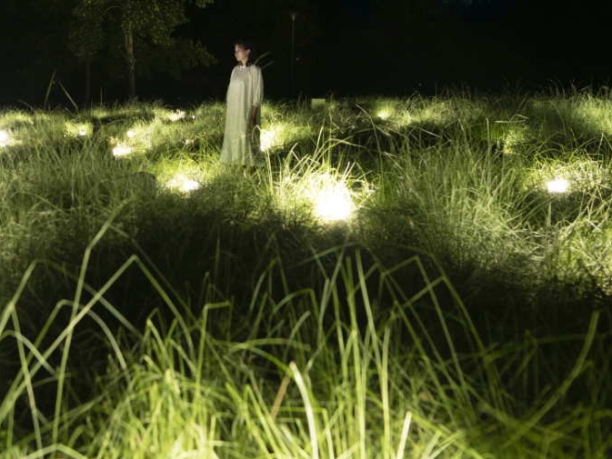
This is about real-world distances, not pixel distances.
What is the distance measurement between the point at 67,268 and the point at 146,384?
0.99m

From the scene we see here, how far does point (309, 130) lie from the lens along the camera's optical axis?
7.24 meters

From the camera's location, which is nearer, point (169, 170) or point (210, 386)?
point (210, 386)

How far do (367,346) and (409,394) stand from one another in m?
0.20

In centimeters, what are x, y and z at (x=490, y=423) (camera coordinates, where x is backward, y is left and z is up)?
(-186, -48, -51)

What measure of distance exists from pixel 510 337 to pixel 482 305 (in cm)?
26

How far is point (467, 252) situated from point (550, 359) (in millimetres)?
933

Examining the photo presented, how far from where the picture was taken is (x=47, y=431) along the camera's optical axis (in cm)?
171

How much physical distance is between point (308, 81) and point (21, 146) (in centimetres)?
2495

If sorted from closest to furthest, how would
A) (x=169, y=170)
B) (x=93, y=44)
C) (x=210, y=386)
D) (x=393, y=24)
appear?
(x=210, y=386)
(x=169, y=170)
(x=93, y=44)
(x=393, y=24)

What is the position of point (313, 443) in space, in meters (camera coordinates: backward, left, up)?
(-1.37, -0.01, -0.43)

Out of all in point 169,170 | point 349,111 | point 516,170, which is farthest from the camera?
point 349,111

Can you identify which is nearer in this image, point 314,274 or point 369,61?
point 314,274

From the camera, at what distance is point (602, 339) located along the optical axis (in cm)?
219

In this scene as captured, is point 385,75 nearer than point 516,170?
No

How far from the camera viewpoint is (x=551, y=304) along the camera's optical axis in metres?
2.64

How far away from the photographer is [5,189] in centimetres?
347

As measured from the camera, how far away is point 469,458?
1.69 meters

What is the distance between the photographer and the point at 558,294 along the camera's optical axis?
2745 mm

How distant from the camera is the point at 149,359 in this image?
1608mm

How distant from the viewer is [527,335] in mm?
1756

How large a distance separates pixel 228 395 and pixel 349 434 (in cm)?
43

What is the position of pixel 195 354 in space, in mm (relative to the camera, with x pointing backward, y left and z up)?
(-2101, 362, -401)
